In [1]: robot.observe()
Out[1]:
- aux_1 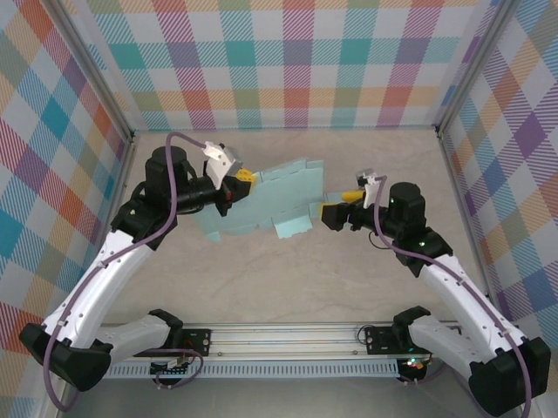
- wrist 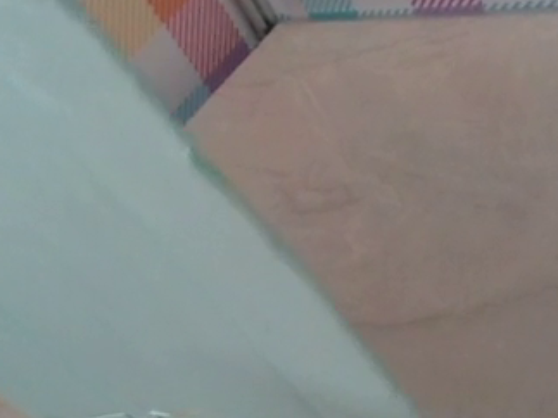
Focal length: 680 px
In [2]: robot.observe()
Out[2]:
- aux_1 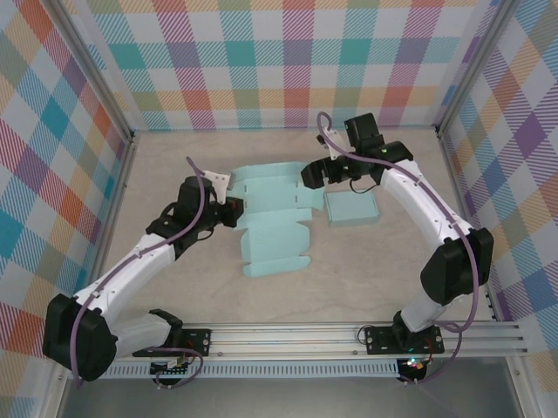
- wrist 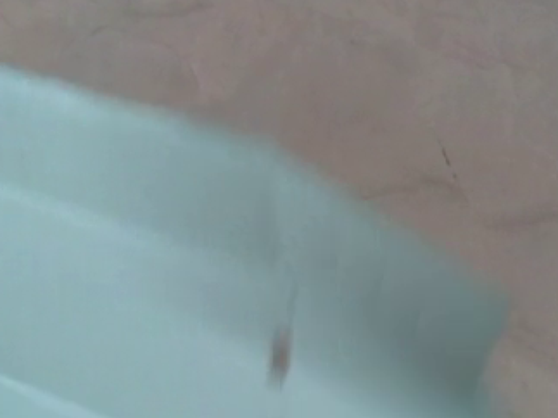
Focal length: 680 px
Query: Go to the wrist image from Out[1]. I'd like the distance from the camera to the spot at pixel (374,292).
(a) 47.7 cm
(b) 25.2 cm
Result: a
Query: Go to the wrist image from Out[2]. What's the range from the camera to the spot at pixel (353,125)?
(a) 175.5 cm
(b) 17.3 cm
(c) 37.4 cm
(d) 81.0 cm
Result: c
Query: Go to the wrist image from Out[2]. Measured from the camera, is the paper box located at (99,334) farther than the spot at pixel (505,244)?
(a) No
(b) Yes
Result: a
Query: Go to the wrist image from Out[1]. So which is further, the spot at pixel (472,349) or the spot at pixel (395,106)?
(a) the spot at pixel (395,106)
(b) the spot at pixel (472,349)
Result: a
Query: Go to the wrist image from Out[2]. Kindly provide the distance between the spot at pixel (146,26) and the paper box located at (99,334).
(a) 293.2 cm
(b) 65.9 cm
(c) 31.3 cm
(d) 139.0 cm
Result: c
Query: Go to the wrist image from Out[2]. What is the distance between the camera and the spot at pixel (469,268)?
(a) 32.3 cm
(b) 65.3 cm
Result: a
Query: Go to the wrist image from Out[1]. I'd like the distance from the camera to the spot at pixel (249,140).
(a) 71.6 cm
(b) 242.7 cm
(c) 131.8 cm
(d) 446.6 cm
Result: a
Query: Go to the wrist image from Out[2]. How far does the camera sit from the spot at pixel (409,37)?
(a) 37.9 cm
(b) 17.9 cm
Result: a
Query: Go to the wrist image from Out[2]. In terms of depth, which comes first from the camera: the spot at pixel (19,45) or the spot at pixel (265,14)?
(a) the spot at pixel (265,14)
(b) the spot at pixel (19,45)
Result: a
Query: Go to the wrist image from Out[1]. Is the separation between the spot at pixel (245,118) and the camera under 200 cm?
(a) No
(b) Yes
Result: b
